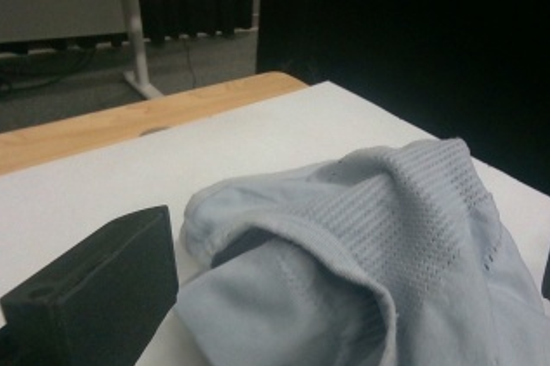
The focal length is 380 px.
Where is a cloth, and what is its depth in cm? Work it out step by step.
Pixel: (391, 261)
Endpoints: (191, 277), (531, 277)
Size in pixels = 531 - 191 = 340 px
Actual size ≈ 16.5 cm
Distance = focal length × actual size / size in pixels = 380 × 16.5 / 340 = 18.4 cm
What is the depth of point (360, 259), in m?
0.18
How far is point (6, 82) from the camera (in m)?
1.50
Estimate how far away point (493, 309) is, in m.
0.16
